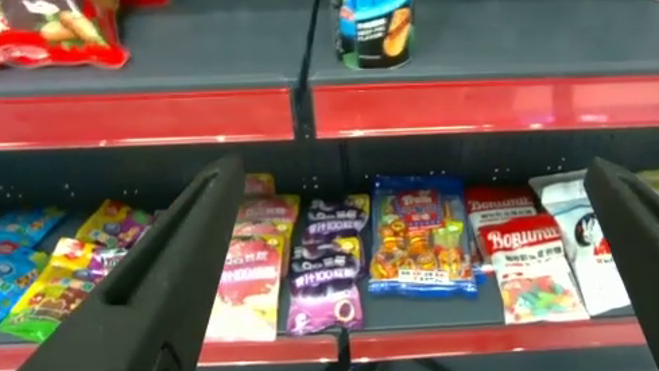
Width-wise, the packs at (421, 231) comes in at 15 cm.
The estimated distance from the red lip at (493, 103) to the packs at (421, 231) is 39 cm.
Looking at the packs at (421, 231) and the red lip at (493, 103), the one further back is the packs.
